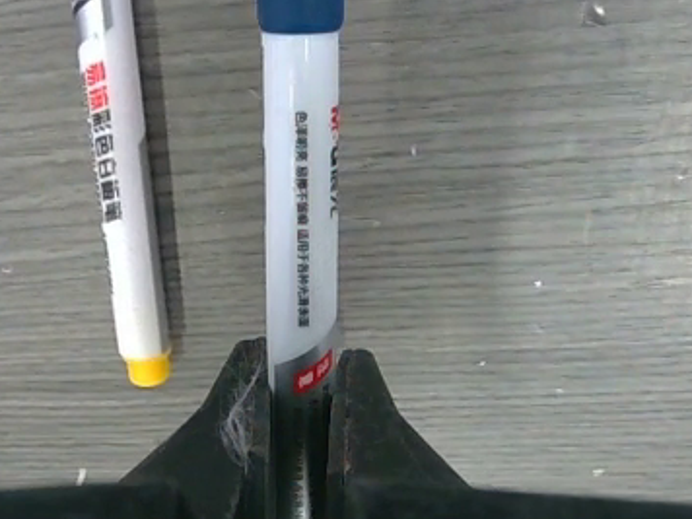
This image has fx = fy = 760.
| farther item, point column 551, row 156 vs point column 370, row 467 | Point column 551, row 156 |
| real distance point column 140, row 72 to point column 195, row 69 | 1.1 cm |
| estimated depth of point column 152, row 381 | 16.0 cm |
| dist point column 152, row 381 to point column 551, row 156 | 9.3 cm |
